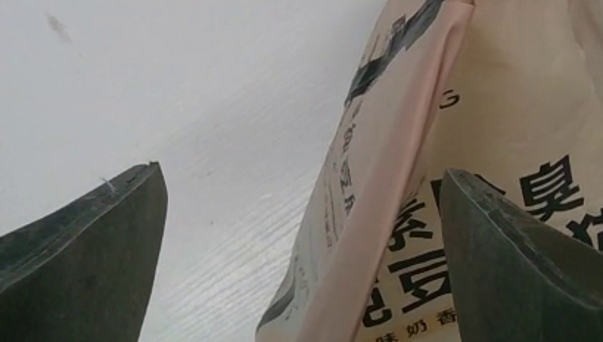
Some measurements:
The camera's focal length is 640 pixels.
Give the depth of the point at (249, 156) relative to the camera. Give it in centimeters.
41.8 cm or so.
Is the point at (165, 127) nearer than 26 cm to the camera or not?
No.
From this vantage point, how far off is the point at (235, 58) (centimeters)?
The camera is 43.2 cm from the point at (235, 58).
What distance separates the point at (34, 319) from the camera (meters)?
About 0.088 m from the camera.
